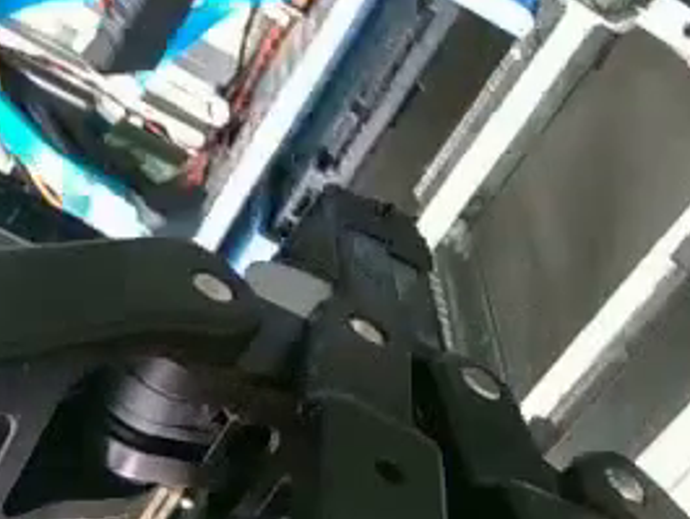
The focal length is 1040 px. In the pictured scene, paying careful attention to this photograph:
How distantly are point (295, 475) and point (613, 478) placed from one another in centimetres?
4.5

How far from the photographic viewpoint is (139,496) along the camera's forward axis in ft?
0.35

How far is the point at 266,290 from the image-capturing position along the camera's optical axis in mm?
125

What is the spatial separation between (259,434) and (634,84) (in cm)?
20.4

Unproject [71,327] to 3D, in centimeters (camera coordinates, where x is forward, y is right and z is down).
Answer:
(9.4, -2.5, 0.6)

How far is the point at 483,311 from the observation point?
31.8 centimetres

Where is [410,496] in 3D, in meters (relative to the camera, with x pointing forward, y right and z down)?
(0.089, 0.006, 0.020)

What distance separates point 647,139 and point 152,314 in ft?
0.61

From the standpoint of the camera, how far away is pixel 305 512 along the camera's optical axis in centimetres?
8.3

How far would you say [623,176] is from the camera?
26.7 centimetres

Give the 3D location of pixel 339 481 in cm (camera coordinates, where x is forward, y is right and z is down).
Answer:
(8.6, 0.0, 1.9)

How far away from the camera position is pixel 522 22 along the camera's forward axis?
203 mm

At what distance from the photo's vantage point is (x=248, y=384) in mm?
113

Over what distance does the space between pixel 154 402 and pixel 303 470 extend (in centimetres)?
2.4

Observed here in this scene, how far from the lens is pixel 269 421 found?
10.9cm

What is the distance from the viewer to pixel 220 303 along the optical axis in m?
0.11
